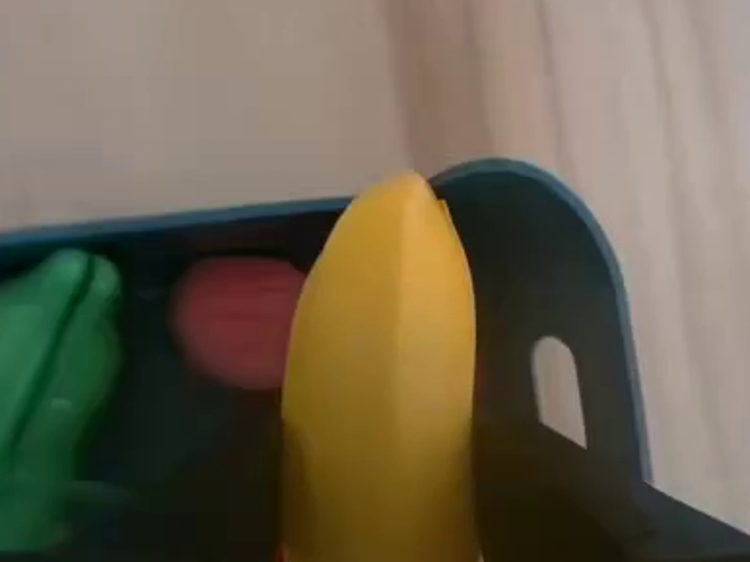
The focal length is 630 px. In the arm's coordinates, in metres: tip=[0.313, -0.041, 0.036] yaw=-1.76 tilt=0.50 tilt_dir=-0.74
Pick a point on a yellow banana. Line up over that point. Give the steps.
Yellow banana: at (377, 419)
Spot straight below the gripper: (375, 412)
Gap right in the image ≈ -0.006 m
Gap up in the image ≈ 0.001 m
Image right, in the arm's axes = (cos(yaw), sin(yaw)) = (cos(-1.76), sin(-1.76)) = (-0.188, -0.982)
Image up, in the arm's axes = (-sin(yaw), cos(yaw)) = (0.982, -0.188)
Move = gap right × image right + gap up × image up = -0.006 × (-0.188, -0.982) + 0.001 × (0.982, -0.188) = (0.002, 0.006) m
Goal = tip + move = (0.313, -0.041) + (0.002, 0.006) = (0.315, -0.035) m
Distance to move = √(0.002² + 0.006²) = 0.006 m
Lined up to begin with (within 0.02 m)? 0.006 < 0.02, so yes
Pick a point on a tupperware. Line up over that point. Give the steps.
Tupperware: at (552, 261)
Spot straight below the gripper: (375, 412)
Gap right in the image ≈ 0.041 m
Gap up in the image ≈ 0.028 m
Image right, in the arm's axes = (cos(yaw), sin(yaw)) = (cos(-1.76), sin(-1.76)) = (-0.188, -0.982)
Image up, in the arm's axes = (-sin(yaw), cos(yaw)) = (0.982, -0.188)
Move = gap right × image right + gap up × image up = 0.041 × (-0.188, -0.982) + 0.028 × (0.982, -0.188) = (0.020, -0.046) m
Goal = tip + move = (0.313, -0.041) + (0.020, -0.046) = (0.333, -0.087) m
Distance to move = √(0.020² + (-0.046)²) = 0.050 m
Lined up to begin with (within 0.02 m)? 0.050 ≥ 0.02, so no
